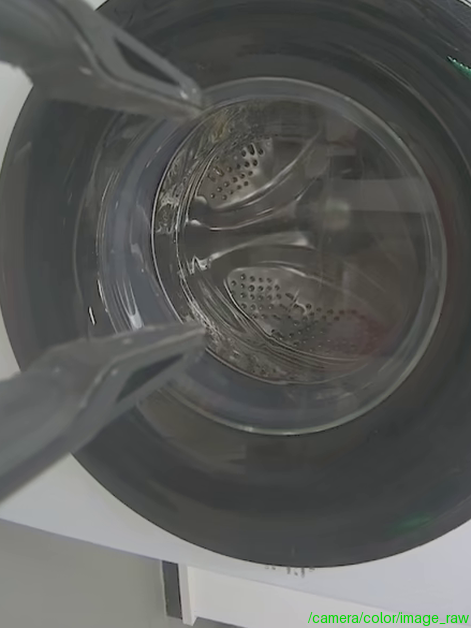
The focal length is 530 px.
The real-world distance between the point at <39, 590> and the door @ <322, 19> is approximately 980 millimeters.
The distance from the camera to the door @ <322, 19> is 366 millimeters.
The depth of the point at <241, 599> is 1314 millimeters.
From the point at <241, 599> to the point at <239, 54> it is 1252 millimeters.
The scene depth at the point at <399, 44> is 351 millimeters.
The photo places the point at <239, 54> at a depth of 408 millimeters.
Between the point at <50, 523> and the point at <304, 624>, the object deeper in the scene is the point at <304, 624>.
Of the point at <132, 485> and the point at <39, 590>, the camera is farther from the point at <39, 590>.
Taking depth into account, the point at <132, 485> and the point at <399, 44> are 428 millimeters apart.
